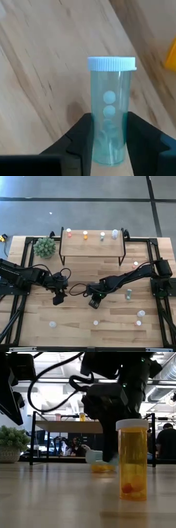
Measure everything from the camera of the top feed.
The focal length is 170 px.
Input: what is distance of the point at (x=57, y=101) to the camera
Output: In camera coordinates, the point at (x=57, y=101) has a depth of 13.8 cm.
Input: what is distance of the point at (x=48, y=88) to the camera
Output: In camera coordinates, the point at (x=48, y=88) has a depth of 13.9 cm.
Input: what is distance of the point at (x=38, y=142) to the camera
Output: In camera coordinates, the point at (x=38, y=142) has a depth of 14.8 cm.
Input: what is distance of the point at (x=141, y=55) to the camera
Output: In camera coordinates, the point at (x=141, y=55) has a depth of 11.6 cm.
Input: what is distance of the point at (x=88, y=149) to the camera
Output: In camera coordinates, the point at (x=88, y=149) has a depth of 7.6 cm.
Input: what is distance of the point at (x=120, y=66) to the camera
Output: In camera coordinates, the point at (x=120, y=66) has a depth of 8.7 cm.
